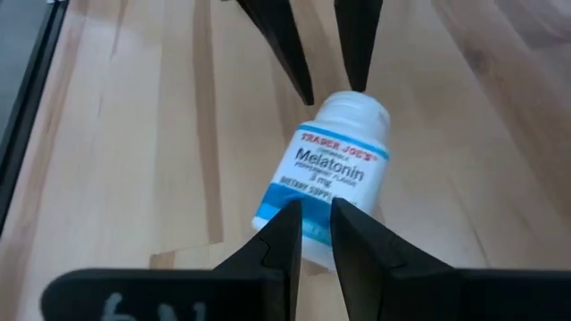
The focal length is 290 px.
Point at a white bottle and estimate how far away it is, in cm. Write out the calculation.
Location: (335, 156)
Endpoints: (286, 152), (376, 196)
Apparent size = sqrt((376 - 286)^2 + (196 - 152)^2) = 100 px
Physical size ≈ 4.7 cm
Distance from the camera = focal length * physical size / apparent size = 290 * 4.7 / 100 = 13.6 cm
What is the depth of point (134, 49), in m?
0.24
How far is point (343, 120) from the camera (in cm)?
14.2
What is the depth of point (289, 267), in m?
0.06
